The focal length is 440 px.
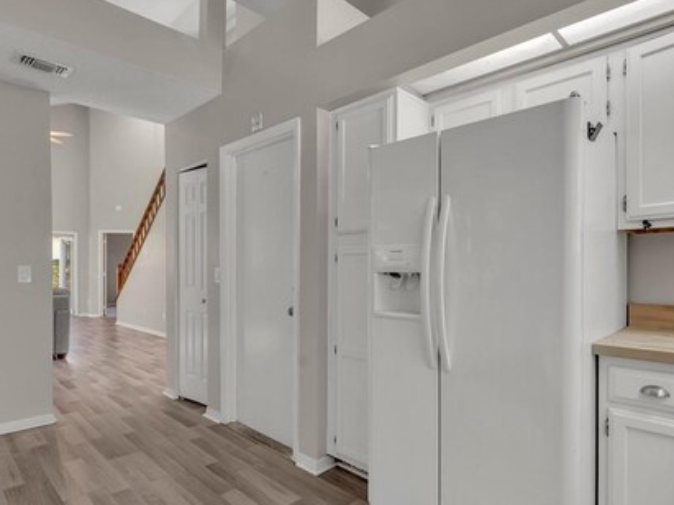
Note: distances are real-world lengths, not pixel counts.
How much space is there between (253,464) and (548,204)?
2376 mm

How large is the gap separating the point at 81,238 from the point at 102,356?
5522 millimetres

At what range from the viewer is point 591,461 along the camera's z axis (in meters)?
1.56

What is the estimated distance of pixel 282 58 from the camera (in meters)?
3.13

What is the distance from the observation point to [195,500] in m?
2.35

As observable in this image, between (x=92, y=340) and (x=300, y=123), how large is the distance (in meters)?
6.20

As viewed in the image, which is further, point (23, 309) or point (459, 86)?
point (23, 309)

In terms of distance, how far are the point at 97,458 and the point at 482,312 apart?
2713 mm

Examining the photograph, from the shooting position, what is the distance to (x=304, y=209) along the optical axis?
294 cm

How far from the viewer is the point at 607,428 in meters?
1.55

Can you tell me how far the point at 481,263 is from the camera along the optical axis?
1.74 m

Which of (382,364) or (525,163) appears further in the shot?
(382,364)

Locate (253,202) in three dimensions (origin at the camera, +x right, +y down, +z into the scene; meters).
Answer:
(-0.64, -0.38, 3.49)

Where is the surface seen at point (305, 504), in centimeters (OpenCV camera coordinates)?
(-16, 137, 230)

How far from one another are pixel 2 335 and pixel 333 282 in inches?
105

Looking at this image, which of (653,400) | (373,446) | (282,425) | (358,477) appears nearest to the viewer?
(653,400)

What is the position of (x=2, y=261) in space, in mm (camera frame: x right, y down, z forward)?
(-2558, 83, 3488)

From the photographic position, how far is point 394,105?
8.07 ft

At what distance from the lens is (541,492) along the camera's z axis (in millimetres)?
1508

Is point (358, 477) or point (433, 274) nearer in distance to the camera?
point (433, 274)

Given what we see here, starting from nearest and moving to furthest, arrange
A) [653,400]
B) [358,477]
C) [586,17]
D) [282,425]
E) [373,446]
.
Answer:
[653,400] < [586,17] < [373,446] < [358,477] < [282,425]

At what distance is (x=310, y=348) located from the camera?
284cm

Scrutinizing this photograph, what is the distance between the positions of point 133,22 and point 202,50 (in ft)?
1.72
